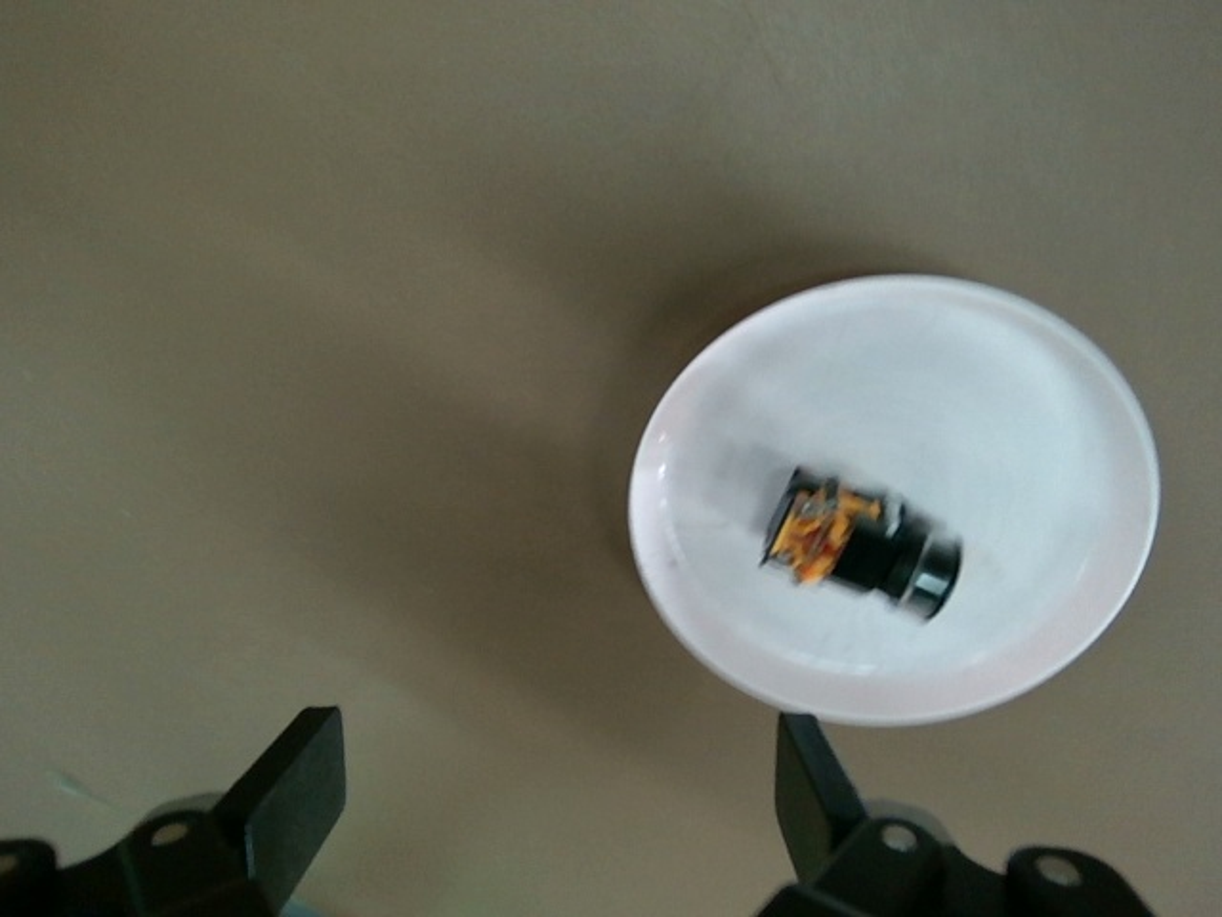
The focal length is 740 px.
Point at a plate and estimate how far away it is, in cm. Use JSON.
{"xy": [944, 392], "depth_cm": 26.3}
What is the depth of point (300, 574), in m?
0.367
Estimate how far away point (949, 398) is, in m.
0.263
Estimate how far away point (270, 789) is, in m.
0.118
